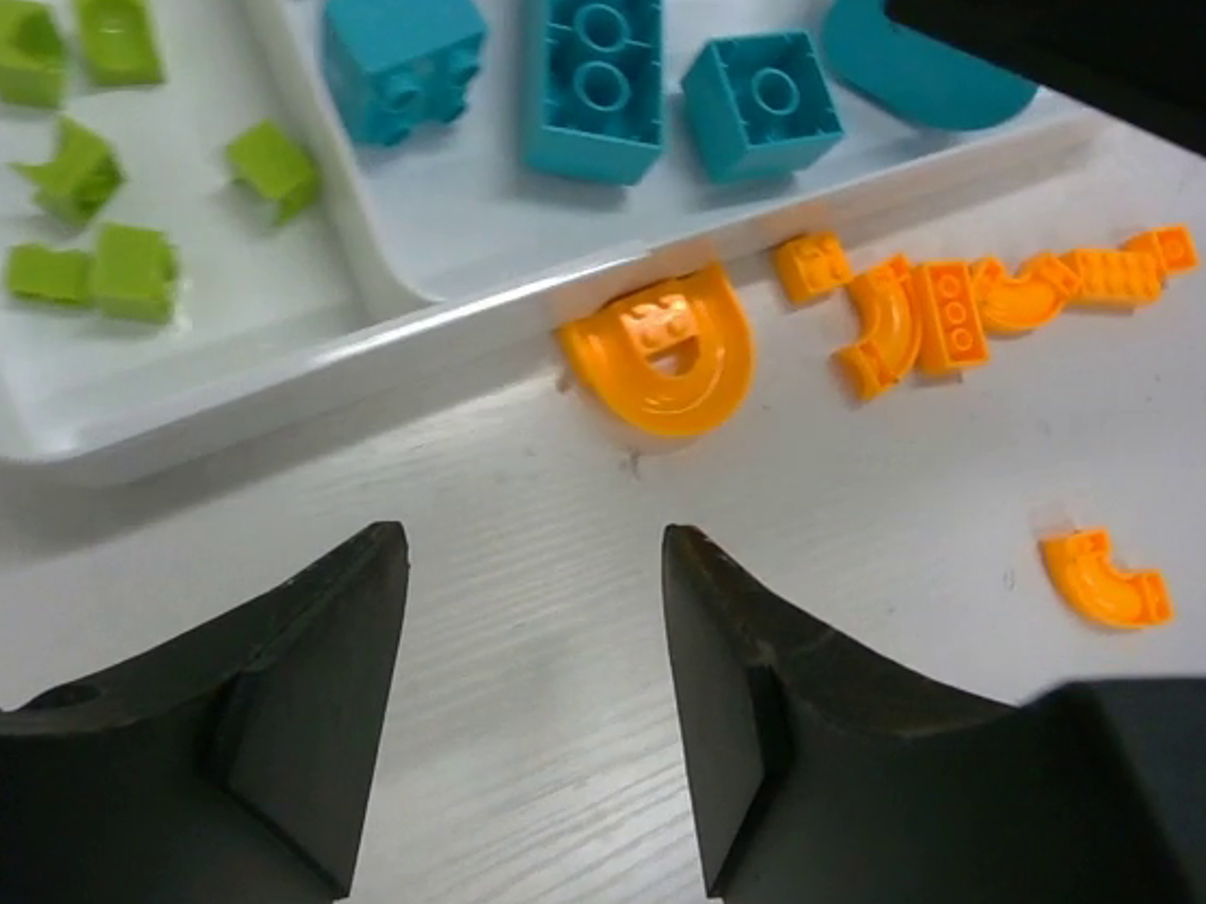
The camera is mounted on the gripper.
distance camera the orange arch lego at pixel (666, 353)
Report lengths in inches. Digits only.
8.8
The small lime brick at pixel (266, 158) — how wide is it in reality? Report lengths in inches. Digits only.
0.6
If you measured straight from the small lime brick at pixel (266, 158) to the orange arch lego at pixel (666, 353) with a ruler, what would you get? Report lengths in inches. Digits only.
4.2
